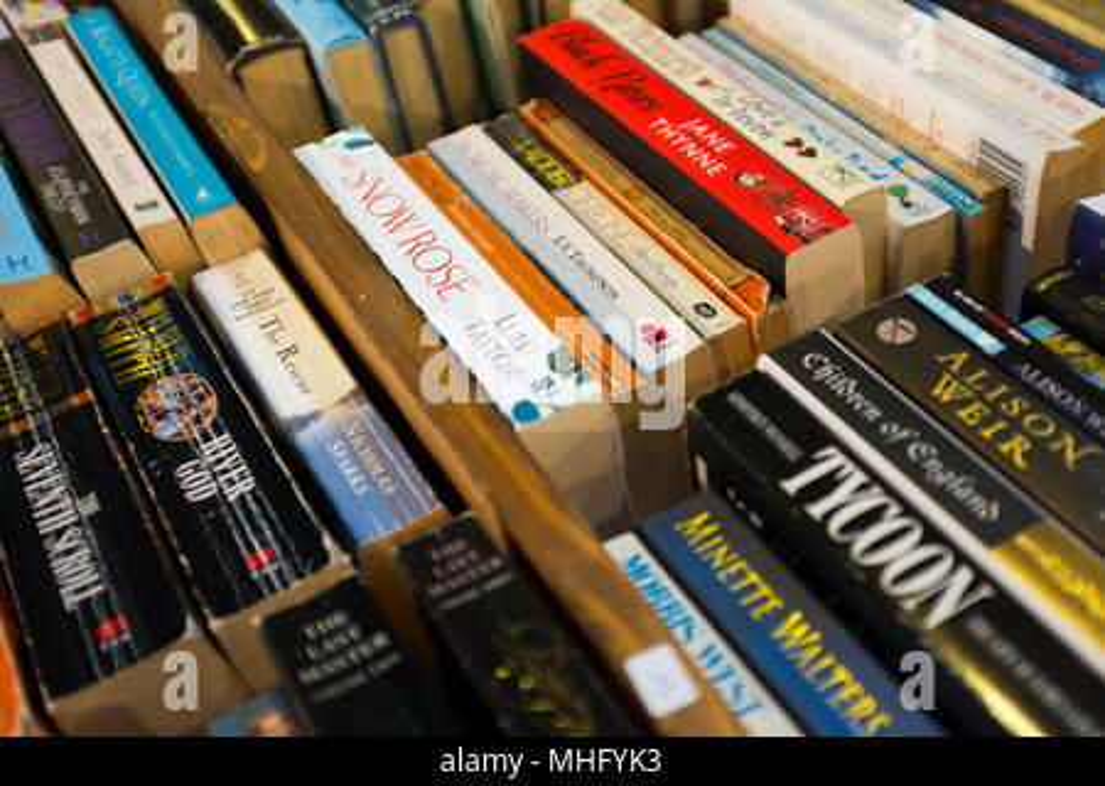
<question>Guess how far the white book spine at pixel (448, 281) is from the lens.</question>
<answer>83.4 cm or so.</answer>
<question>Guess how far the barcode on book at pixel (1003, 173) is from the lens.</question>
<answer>86.1 cm or so.</answer>
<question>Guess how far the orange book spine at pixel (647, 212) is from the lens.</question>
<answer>87.5 cm or so.</answer>
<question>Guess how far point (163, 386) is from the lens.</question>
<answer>81.9 cm or so.</answer>
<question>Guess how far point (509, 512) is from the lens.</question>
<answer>73.6 cm or so.</answer>
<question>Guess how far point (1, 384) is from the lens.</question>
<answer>83.4 cm or so.</answer>
